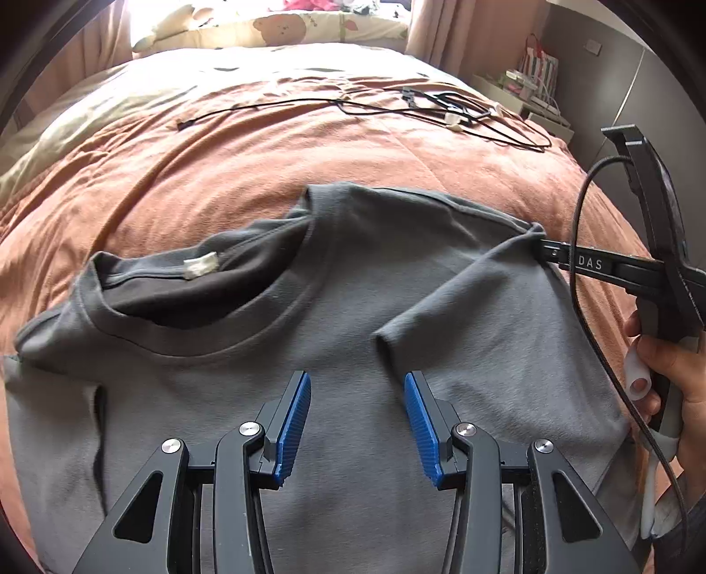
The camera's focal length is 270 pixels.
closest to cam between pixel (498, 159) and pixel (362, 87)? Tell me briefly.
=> Pretty sure it's pixel (498, 159).
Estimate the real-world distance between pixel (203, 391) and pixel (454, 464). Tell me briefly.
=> It comes to 5.1 inches.
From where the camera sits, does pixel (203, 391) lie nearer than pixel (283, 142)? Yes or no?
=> yes
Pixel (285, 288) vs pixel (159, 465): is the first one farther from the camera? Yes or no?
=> yes
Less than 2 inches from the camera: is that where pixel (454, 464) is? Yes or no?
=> no
